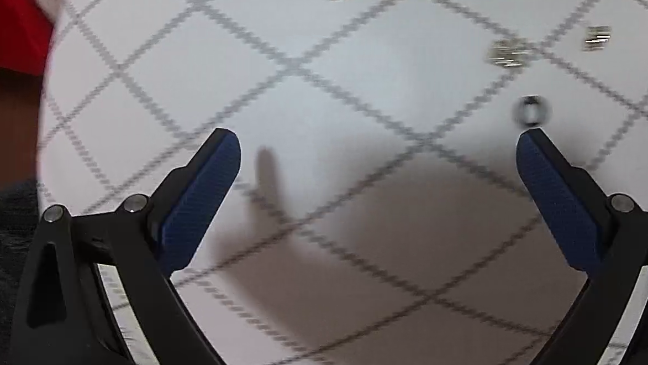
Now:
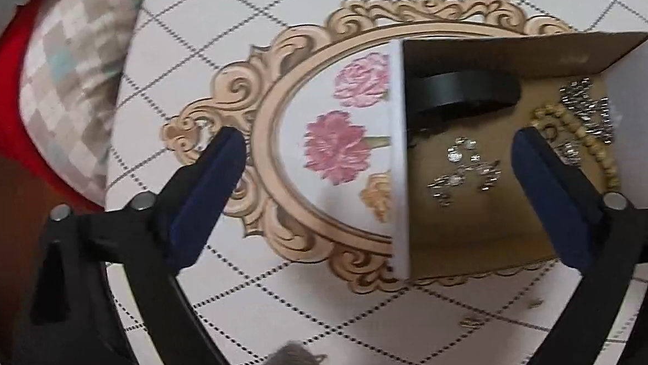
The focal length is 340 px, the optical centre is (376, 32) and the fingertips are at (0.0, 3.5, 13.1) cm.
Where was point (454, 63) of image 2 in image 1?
out of view
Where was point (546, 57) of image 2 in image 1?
out of view
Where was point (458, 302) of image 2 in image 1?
[481, 20]
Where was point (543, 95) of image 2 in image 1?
out of view
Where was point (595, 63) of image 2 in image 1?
out of view
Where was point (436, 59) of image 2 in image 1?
out of view
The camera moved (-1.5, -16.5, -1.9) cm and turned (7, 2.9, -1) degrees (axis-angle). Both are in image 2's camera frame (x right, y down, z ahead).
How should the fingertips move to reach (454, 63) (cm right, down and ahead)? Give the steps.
Same point in image 1: out of view, so can't triangulate
Depth ≈ 19.2 cm
Right of the camera = (x - centre x) · depth / focal length = (454 - 376) · 19.2 / 340 = 4.4 cm
Down from the camera = (y - centre y) · depth / focal length = (63 - 32) · 19.2 / 340 = 1.8 cm
Offset = (right, down, depth) - fingertips = (4.4, 1.8, 19.2) - (0.0, 3.5, 13.1) = (4.4, -1.7, 6.1) cm
Would the fingertips close on that exact spot? no
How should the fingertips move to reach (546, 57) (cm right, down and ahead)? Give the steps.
Same point in image 1: out of view, so can't triangulate
Depth ≈ 19.6 cm
Right of the camera ≈ 10.8 cm
Down from the camera ≈ 1.6 cm
Offset = (right, down, depth) - fingertips = (10.8, 1.6, 19.6) - (0.0, 3.5, 13.1) = (10.8, -1.9, 6.5) cm
Would the fingertips close on that exact spot? no
